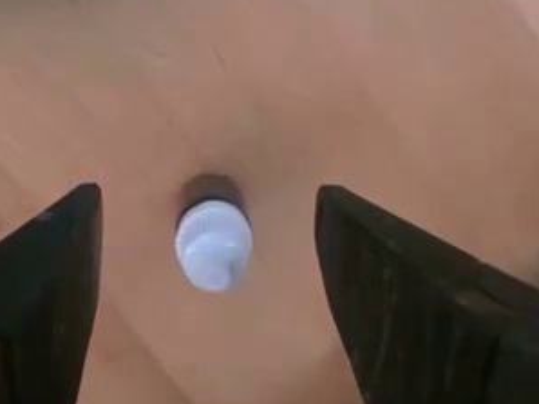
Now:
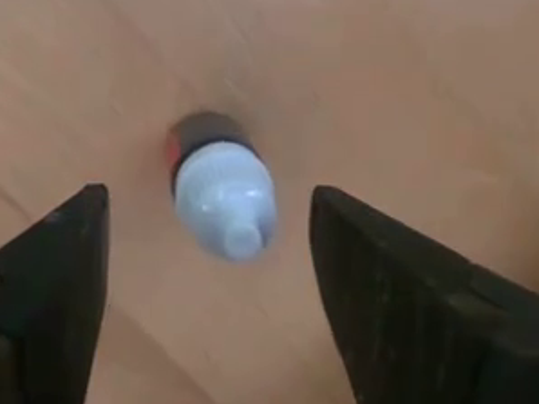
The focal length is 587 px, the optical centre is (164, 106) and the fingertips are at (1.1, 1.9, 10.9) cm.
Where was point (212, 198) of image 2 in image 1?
[203, 244]
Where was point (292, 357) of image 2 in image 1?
[266, 378]
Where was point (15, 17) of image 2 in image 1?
[66, 88]
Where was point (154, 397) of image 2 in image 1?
out of view
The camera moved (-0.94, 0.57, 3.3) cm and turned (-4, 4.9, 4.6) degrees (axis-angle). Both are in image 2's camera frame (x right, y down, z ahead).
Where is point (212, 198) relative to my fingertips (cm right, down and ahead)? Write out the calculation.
Same point in image 1: (203, 244)
Lens distortion: small
Corrected for the turn = (203, 244) rotated by (4, -4.9, -4.6) degrees = (162, 200)
Parallax in x = 162 - 212 = -50 px
Pixels from centre = 162 - 164 = -2 px
Depth = (focal length * move right - pixels from centre * move ahead) / parallax = (587 * (-0.94) - (-2) * 3.3) / (-50) = (-551.78 - (-6.6)) / (-50) = -545.18 / (-50) = 10.9 cm
Right of the camera = (x - centre x) * depth / focal length = (212 - 164) * 10.9 / 587 = 0.9 cm
Down from the camera = (y - centre y) * depth / focal length = (198 - 106) * 10.9 / 587 = 1.7 cm
From the fingertips = (right, down, depth) - fingertips = (0.9, 1.7, 10.9) - (1.1, 1.9, 10.9) = (-0.2, -0.2, 0.0) cm
Between the fingers? yes
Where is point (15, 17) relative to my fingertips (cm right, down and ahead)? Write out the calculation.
Same point in image 1: (66, 88)
Lens distortion: small
Corrected for the turn = (66, 88) rotated by (4, -4.9, -4.6) degrees = (10, 56)
Parallax in y = 56 - 17 = 39 px
Pixels from centre = 56 - 106 = -50 px
Depth = (focal length * move down - pixels from centre * move ahead) / parallax = (587 * 0.57 - (-50) * 3.3) / 39 = (334.59 - (-165)) / 39 = 499.59 / 39 = 12.8 cm
Right of the camera = (x - centre x) * depth / focal length = (15 - 164) * 12.8 / 587 = -3.2 cm
Down from the camera = (y - centre y) * depth / focal length = (17 - 106) * 12.8 / 587 = -1.9 cm
From the fingertips = (right, down, depth) - fingertips = (-3.2, -1.9, 12.8) - (1.1, 1.9, 10.9) = (-4.3, -3.8, 1.9) cm
Between the fingers? no
